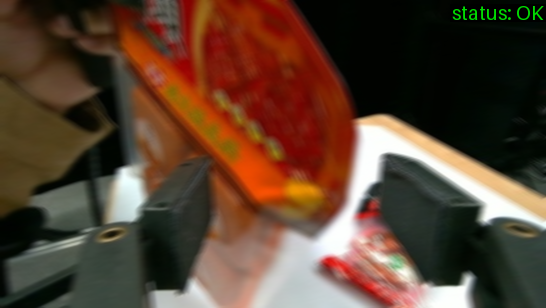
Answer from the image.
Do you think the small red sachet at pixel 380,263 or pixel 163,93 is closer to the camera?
pixel 163,93
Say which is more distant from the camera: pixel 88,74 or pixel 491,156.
pixel 491,156
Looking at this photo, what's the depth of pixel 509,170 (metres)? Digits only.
1.428
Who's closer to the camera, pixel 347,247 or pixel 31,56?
pixel 31,56
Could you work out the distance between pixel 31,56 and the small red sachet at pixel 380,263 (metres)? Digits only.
0.350
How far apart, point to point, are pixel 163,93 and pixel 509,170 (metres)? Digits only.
1.807
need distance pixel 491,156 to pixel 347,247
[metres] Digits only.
1.478
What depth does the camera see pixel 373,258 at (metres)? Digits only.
0.281
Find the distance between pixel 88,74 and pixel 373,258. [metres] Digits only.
0.316
